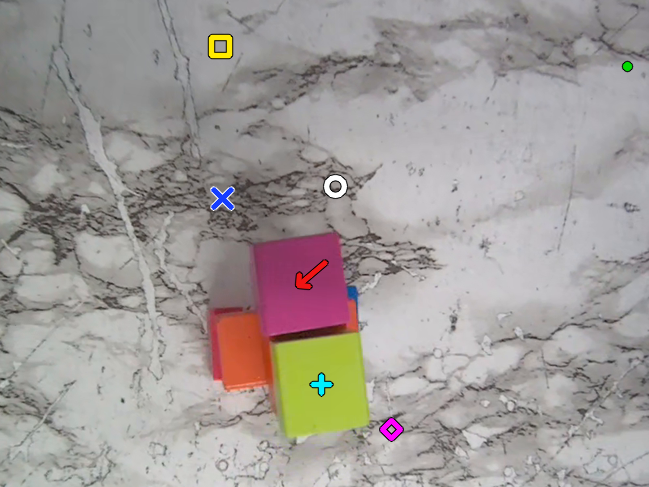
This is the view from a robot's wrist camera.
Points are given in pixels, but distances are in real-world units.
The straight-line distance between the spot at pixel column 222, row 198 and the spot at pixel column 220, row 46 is 7.1 cm.
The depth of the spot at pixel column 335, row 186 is 28.4 cm.
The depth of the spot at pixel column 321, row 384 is 17.9 cm.
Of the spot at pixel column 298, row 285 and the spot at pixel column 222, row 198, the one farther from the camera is the spot at pixel column 222, row 198.
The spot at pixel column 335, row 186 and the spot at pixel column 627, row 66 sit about 17.4 cm from each other.
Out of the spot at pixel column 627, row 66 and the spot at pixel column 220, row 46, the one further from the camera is the spot at pixel column 627, row 66.
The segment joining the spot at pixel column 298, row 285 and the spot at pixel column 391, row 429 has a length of 13.2 cm.
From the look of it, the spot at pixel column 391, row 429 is 27.9 cm from the camera.
